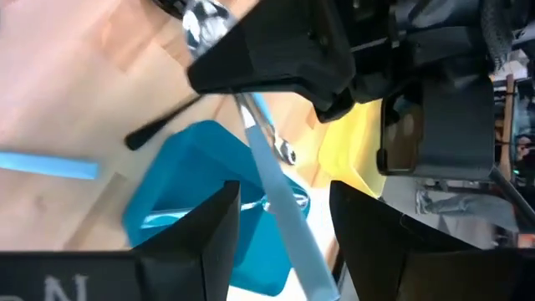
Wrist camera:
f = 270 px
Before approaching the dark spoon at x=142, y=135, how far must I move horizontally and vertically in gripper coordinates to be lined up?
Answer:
0.127 metres to the left and 0.021 metres down.
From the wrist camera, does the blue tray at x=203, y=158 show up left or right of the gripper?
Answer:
Left.
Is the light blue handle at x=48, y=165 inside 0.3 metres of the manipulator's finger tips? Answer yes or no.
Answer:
Yes.
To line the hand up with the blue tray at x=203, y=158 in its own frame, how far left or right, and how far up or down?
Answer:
0.080 metres to the left and 0.060 metres down.
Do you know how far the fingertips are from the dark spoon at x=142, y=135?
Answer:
0.197 metres.
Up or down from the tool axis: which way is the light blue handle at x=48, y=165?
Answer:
Down.
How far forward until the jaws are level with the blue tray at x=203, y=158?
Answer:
0.186 metres.
